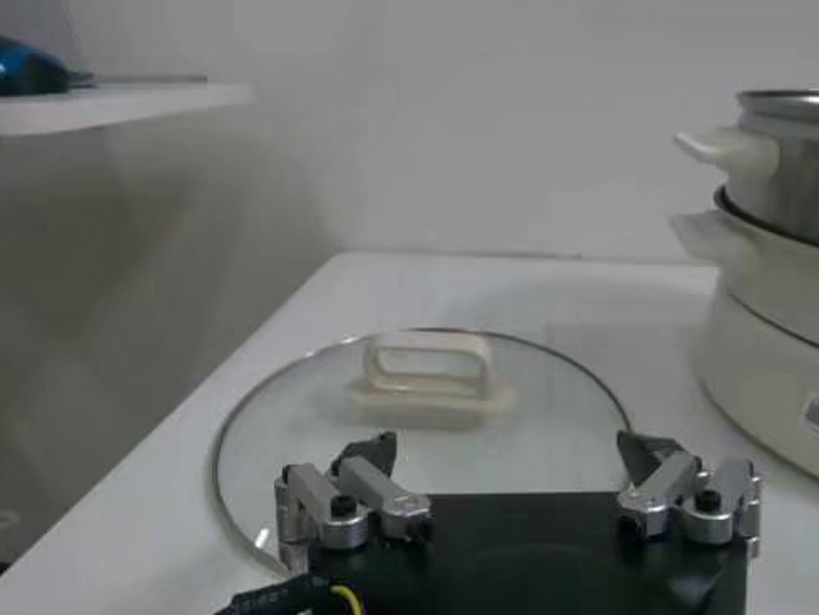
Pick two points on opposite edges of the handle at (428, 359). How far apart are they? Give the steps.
Actual size ≈ 4.2 cm
Opposite edges: (426, 391), (430, 331)
Size in pixels = √((430 − 426)² + (391 − 331)²) = 60 px
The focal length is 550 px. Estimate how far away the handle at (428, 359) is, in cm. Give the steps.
Distance from the camera = focal length × actual size ÷ size in pixels = 550 × 4.2 ÷ 60 = 38.5 cm
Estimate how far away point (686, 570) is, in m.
0.135
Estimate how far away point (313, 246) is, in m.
0.744
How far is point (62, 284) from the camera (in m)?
0.800
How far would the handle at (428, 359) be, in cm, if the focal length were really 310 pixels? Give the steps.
Distance from the camera = focal length × actual size ÷ size in pixels = 310 × 4.2 ÷ 60 = 21.7 cm
